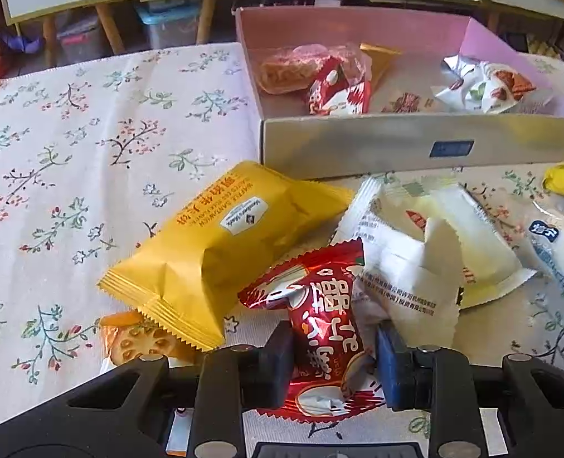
[INFO] camera-to-point (35, 364) distance (cm): 17.8
[INFO] point (35, 364) distance from point (508, 143) (cm): 32.3
[INFO] depth reading for point (118, 132) (cm): 29.4
[INFO] measured distance point (37, 98) to point (88, 96) (cm): 6.1
[INFO] measured distance point (217, 4) to point (44, 166) (cm): 88.0
[INFO] which nearer point (44, 166) vs point (88, 96): point (44, 166)
[INFO] closer one (point (508, 143), point (37, 98)): point (508, 143)
